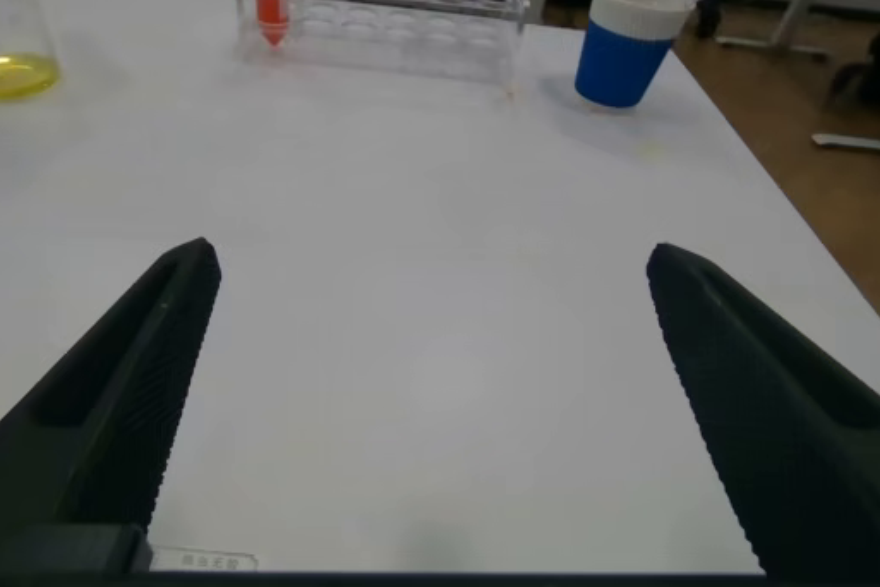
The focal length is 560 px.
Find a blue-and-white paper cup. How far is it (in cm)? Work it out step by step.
Position in the image: (642, 11)
Opposite edges: (586, 34), (665, 51)
Apparent size = √((665 − 586)² + (51 − 34)²) = 81 px
Physical size ≈ 6.2 cm
Distance = focal length × physical size / apparent size = 560 × 6.2 / 81 = 42.9 cm
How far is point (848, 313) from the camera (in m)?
0.327
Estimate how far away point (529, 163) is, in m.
0.413
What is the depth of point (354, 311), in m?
0.294
